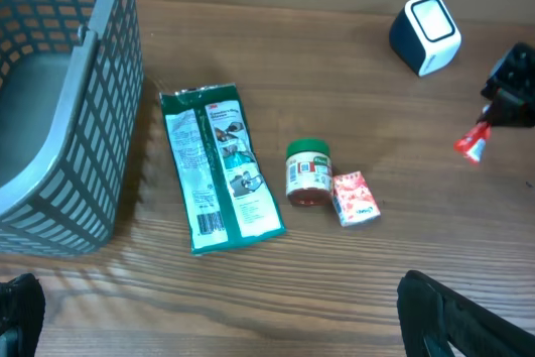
(1) My fingers vs the barcode @ (211, 222): how far apart, left to right?
A: 2.5 centimeters left
B: 2.5 centimeters right
Solution: A: 2.5 centimeters left
(2) How far off are the gripper fingertips from the teal packet @ (231, 205)?
A: 39.1 centimeters
B: 78.6 centimeters
Solution: A: 39.1 centimeters
(3) Looking at this photo, what's the depth of the barcode @ (211, 222)?
A: 27.7 centimeters
B: 47.3 centimeters
C: 16.2 centimeters
Solution: B: 47.3 centimeters
